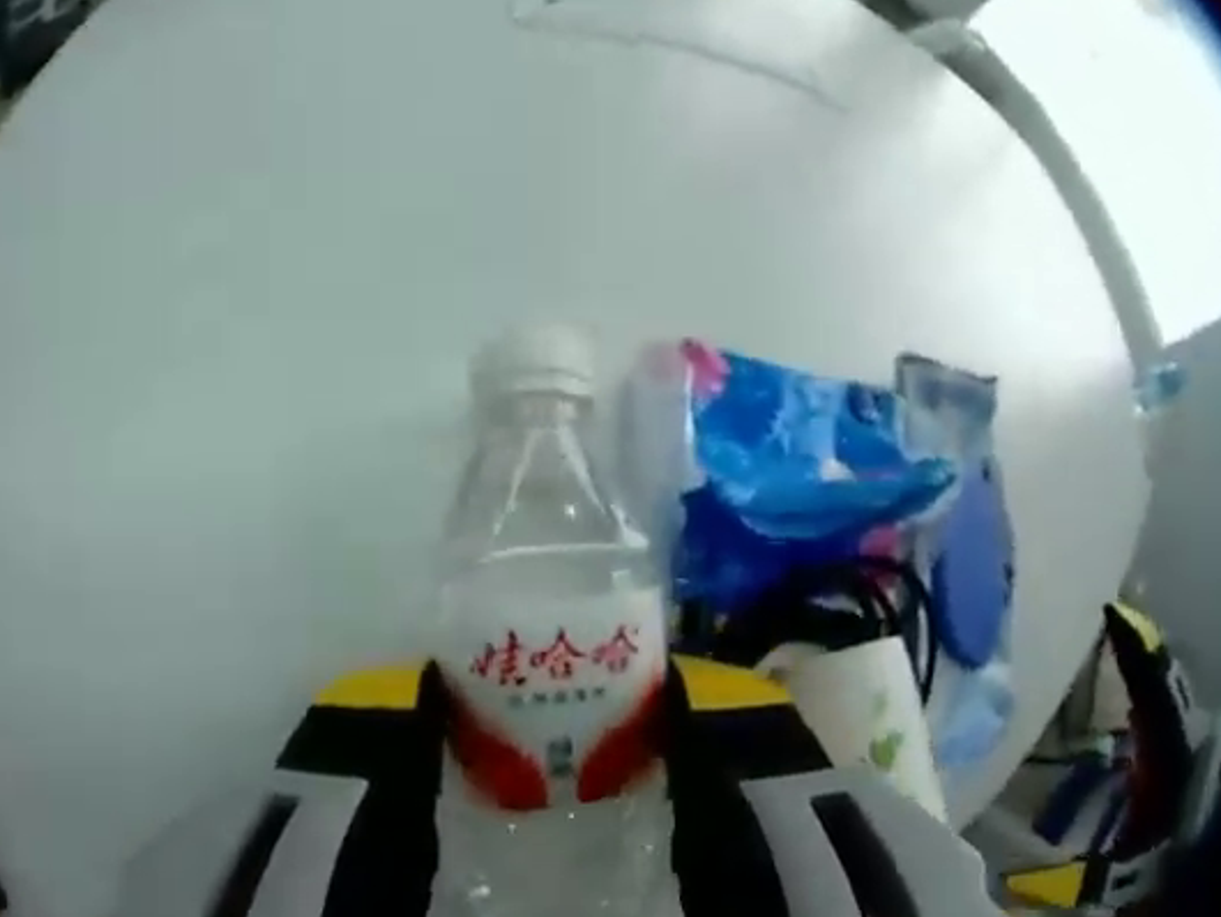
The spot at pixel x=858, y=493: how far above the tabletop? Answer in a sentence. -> It's 3.7 cm up.
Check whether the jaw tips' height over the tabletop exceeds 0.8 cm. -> yes
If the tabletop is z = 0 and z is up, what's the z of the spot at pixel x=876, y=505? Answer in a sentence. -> It's 3.8 cm up.
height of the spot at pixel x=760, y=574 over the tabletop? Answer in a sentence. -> Its height is 2.3 cm.
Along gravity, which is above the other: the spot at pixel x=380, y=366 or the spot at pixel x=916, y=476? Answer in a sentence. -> The spot at pixel x=916, y=476 is higher.
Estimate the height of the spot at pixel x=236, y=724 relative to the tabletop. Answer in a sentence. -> It's 0.0 cm up.
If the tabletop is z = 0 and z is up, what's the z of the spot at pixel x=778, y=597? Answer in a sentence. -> Its height is 1.8 cm.
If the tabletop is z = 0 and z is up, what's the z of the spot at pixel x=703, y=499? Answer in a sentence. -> Its height is 3.8 cm.
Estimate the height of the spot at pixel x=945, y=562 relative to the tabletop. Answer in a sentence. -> Its height is 1.6 cm.
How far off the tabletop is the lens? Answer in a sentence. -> It's 14.9 cm up.
